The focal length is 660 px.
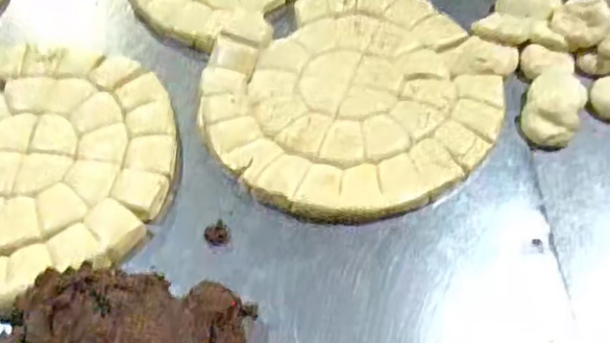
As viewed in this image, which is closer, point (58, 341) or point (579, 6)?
point (58, 341)

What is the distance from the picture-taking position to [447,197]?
70.8cm

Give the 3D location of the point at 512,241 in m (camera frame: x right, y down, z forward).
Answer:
(0.216, 0.073, 0.695)

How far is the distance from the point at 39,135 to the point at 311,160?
308 mm

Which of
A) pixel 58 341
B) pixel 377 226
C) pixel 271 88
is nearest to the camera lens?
pixel 58 341

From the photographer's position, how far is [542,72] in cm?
79.8

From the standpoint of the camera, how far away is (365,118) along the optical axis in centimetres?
74.4

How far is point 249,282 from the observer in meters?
0.648

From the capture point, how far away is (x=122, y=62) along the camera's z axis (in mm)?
808

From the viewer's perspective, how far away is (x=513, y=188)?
2.391ft

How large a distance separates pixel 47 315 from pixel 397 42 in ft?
1.667

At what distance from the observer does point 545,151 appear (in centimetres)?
75.7

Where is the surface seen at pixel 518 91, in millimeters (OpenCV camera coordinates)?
(258, -97, 808)

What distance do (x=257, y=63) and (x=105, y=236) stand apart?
27.9cm

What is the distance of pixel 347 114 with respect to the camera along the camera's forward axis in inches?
29.45

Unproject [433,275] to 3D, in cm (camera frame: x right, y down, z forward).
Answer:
(12.7, 10.4, 66.0)

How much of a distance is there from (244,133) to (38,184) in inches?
8.94

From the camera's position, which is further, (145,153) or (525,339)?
(145,153)

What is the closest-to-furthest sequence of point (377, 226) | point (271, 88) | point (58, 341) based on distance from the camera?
point (58, 341) → point (377, 226) → point (271, 88)

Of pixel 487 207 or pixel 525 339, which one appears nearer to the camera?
pixel 525 339

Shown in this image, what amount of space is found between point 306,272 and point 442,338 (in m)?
0.144

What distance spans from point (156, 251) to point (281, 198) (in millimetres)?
138

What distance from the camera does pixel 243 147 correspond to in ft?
2.372
